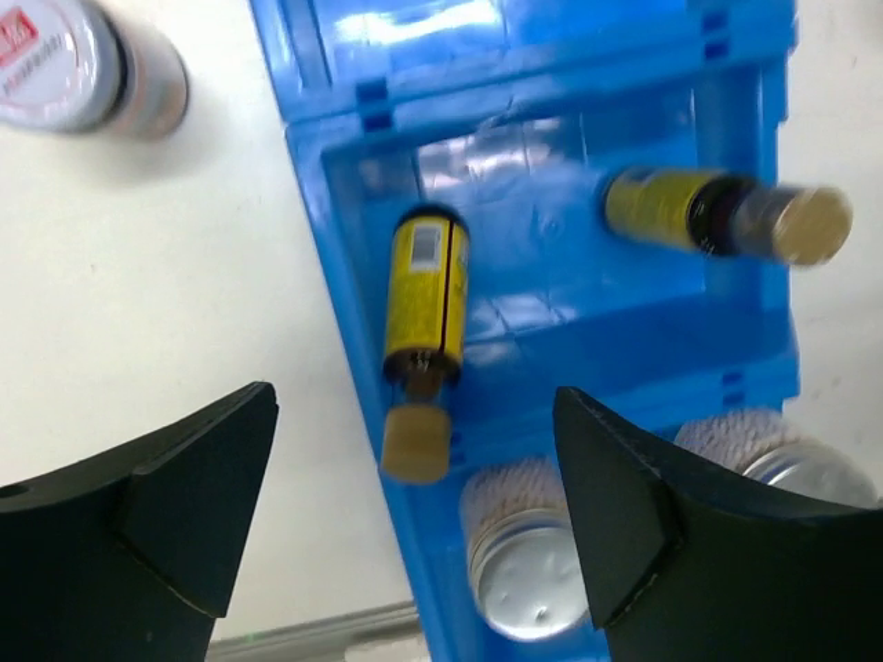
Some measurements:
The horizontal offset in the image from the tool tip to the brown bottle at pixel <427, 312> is 0.003 meters right.
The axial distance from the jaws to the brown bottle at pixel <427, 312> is 0.087 meters.
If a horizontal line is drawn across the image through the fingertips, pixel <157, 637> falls below it.
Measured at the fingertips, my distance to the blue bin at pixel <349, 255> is 0.103 meters.
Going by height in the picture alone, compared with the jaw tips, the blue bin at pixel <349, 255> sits higher.
